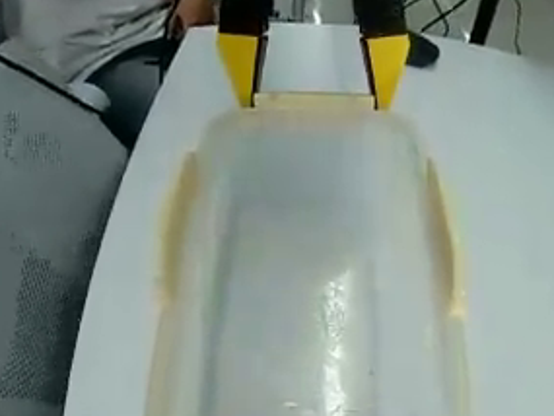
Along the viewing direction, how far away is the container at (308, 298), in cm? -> 19.1 cm.
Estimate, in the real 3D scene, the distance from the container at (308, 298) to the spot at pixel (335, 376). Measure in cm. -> 4.0 cm.
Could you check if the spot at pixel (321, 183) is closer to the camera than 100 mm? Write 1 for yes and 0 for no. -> 0
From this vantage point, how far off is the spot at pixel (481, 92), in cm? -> 45.5 cm.
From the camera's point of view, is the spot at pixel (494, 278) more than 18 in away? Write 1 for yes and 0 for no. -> 0
